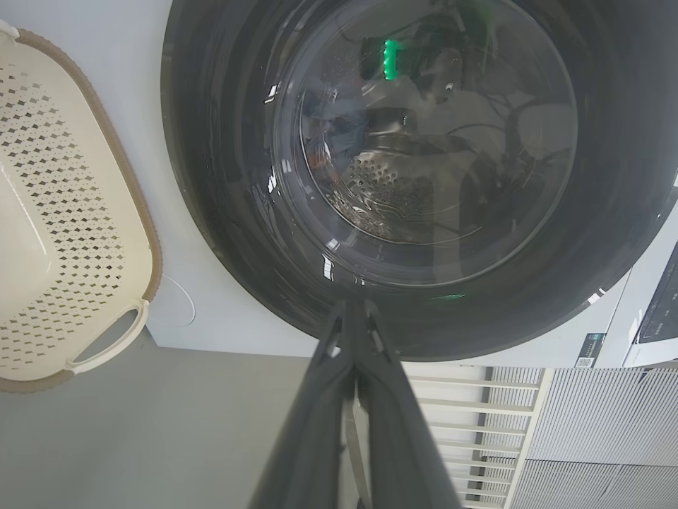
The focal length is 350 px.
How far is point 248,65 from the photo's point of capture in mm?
299

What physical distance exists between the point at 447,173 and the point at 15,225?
1.615ft

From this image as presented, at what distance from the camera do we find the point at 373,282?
40.5 cm

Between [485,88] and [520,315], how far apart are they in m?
0.235

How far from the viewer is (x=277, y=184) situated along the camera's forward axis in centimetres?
37.1

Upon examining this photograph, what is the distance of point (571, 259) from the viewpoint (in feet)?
1.067

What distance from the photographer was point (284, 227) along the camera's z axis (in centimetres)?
38.4

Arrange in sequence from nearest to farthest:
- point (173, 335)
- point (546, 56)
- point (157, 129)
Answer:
point (546, 56) → point (157, 129) → point (173, 335)

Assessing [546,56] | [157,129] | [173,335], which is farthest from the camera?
[173,335]

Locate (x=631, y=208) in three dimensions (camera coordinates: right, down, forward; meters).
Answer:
(0.255, -0.039, 0.277)

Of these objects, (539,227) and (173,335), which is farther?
(173,335)

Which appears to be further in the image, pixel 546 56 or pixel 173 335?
pixel 173 335

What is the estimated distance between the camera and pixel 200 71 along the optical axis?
0.301 m

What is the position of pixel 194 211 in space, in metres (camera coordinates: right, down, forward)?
(-0.154, -0.046, 0.380)

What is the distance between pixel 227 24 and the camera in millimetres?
279

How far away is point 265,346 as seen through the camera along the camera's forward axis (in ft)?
1.743

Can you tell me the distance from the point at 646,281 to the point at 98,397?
707 millimetres

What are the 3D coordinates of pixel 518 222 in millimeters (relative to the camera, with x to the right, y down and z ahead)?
(186, -33, 345)

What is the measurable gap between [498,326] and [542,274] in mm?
74

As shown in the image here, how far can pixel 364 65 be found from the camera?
317 millimetres

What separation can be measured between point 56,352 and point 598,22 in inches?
21.79

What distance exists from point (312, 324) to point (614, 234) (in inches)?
12.80

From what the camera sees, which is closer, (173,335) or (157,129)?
(157,129)
